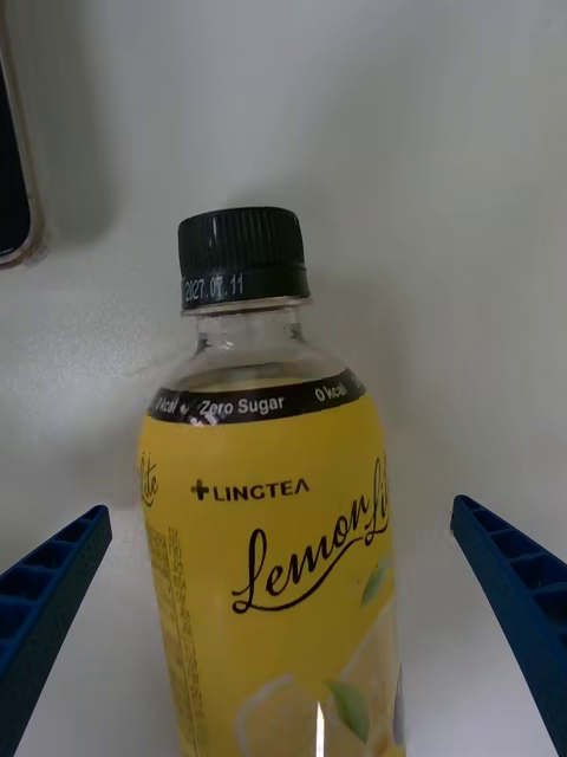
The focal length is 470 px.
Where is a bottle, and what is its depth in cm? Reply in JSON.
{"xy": [265, 487], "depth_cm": 9.1}
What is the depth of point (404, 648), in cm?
17.3
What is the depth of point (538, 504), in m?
0.170
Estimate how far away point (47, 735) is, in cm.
16.3
